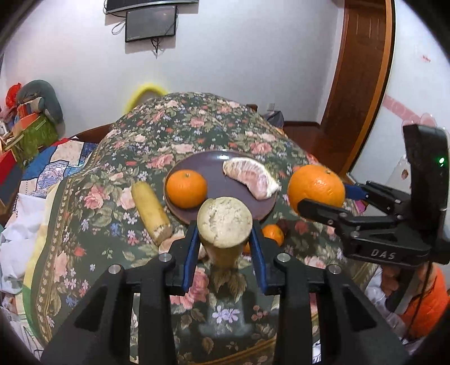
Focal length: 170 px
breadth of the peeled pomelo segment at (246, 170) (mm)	48
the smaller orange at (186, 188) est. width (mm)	63
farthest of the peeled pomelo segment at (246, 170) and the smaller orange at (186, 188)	peeled pomelo segment
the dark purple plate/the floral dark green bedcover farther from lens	dark purple plate
